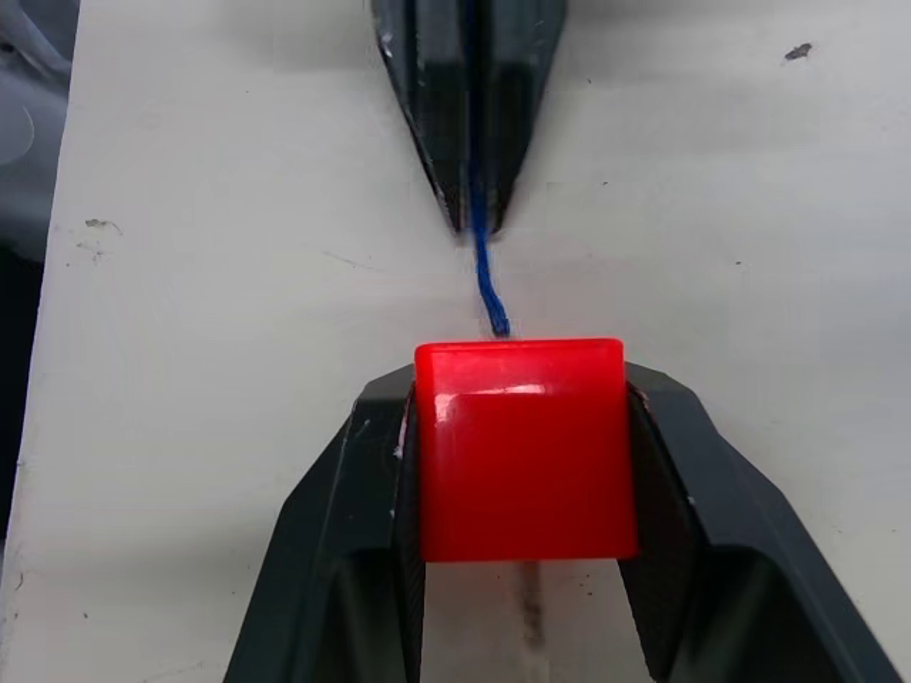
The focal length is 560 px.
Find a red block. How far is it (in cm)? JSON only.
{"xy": [523, 426], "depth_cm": 7.7}
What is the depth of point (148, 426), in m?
0.099
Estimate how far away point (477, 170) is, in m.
0.107
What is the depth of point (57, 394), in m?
0.101
